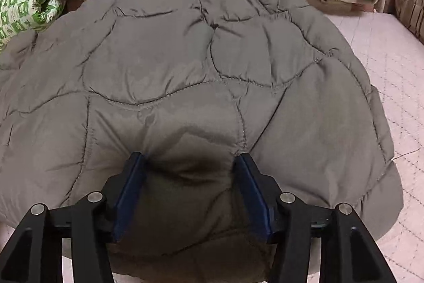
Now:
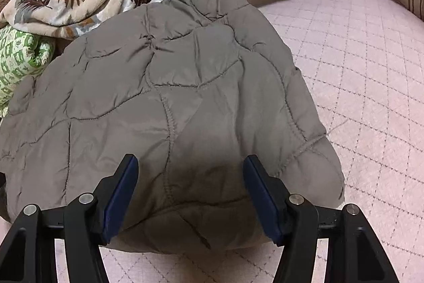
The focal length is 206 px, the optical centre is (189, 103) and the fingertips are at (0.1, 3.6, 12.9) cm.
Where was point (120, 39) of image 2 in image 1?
[165, 3]
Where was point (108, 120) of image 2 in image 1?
[156, 110]
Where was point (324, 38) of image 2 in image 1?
[365, 61]
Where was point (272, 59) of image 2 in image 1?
[352, 69]
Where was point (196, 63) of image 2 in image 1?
[270, 57]
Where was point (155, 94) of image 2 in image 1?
[223, 89]
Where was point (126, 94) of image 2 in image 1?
[185, 79]
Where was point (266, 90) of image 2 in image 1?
[354, 102]
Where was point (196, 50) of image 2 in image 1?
[267, 41]
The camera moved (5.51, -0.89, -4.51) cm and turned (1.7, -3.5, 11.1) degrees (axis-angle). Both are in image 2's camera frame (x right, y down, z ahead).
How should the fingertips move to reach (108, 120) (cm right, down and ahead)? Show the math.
In image 1: (156, 110)
Lens distortion: too large to triangulate
Depth by eye ≈ 16.2 cm
Right of the camera ≈ -6.8 cm
Down from the camera ≈ 1.5 cm
From the fingertips = (right, down, depth) - fingertips = (-6.8, 1.5, 16.2) - (0.1, 3.6, 12.9) = (-6.9, -2.1, 3.3) cm
Would closing now pinch that exact spot? no
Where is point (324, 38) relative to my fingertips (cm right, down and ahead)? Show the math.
In image 1: (365, 61)
Lens distortion: too large to triangulate
Depth by eye ≈ 25.0 cm
Right of the camera ≈ 20.2 cm
Down from the camera ≈ -9.7 cm
From the fingertips = (right, down, depth) - fingertips = (20.2, -9.7, 25.0) - (0.1, 3.6, 12.9) = (20.1, -13.3, 12.1) cm
Would closing now pinch that exact spot? no
